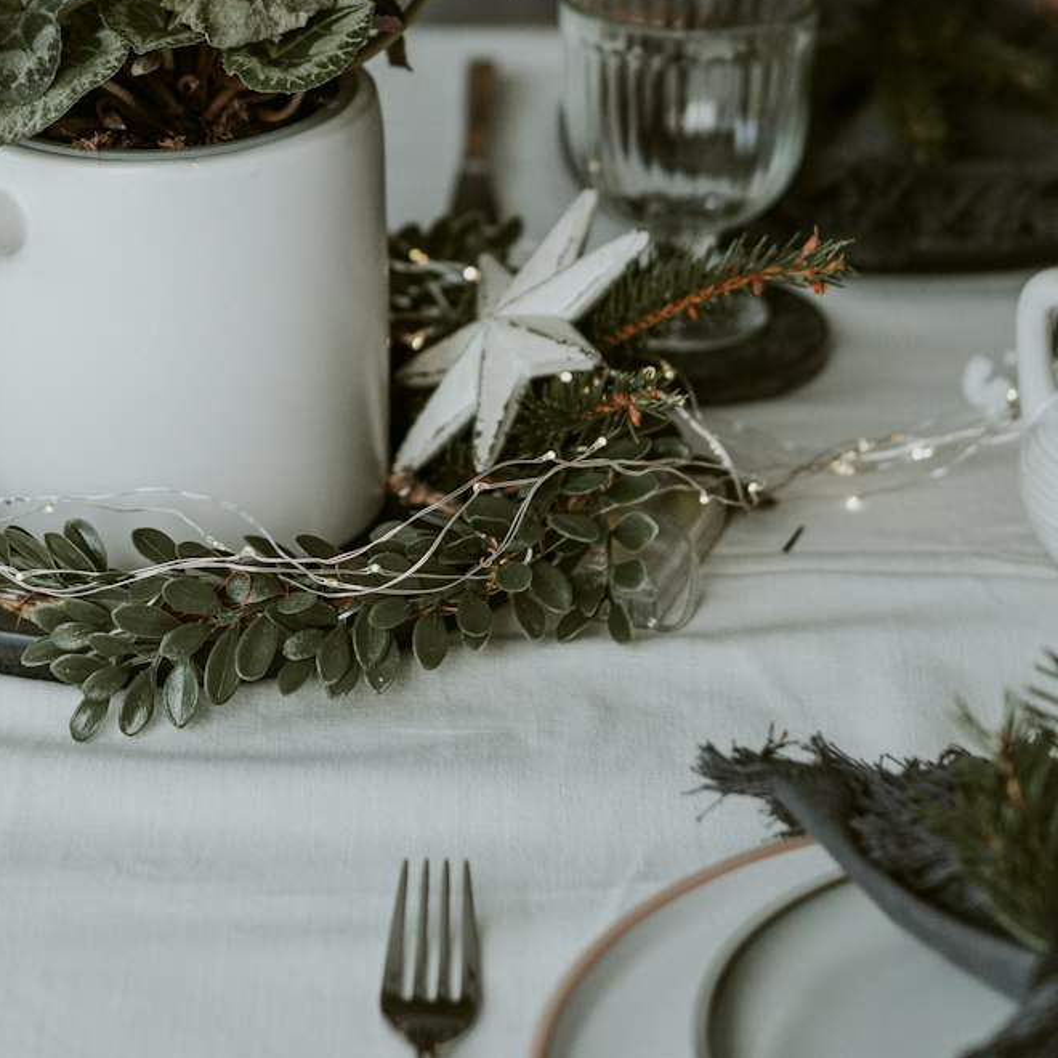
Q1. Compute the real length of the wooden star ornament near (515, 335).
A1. End to end, the wooden star ornament near (515, 335) spans about 10 centimeters.

